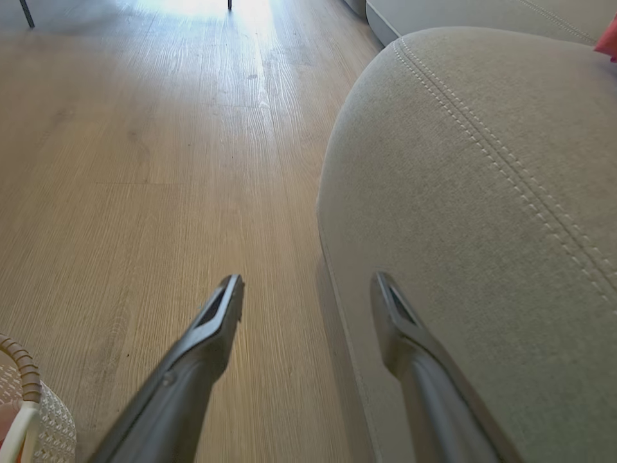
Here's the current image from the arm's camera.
depth check: the seat near column 503, row 193 beyond the wooden floor near column 201, row 38? Answer: no
depth check: the point at column 30, row 168 beyond the point at column 535, row 415? Answer: yes
depth check: the point at column 62, row 299 beyond the point at column 427, row 175? Answer: yes
depth check: the point at column 183, row 151 beyond the point at column 317, row 317? Answer: yes
In this picture, how far from the camera is the point at column 612, row 78 in cm? Answer: 20.0
distance from the wooden floor near column 201, row 38 to the seat near column 503, row 193 in cm? Answer: 112.3
Length of the straight line joining the point at column 183, row 151 and the point at column 30, row 168 in cm? Answer: 26.8
Please give distance of the point at column 62, row 299 from the point at column 427, row 175. Measure in cm. Answer: 47.2
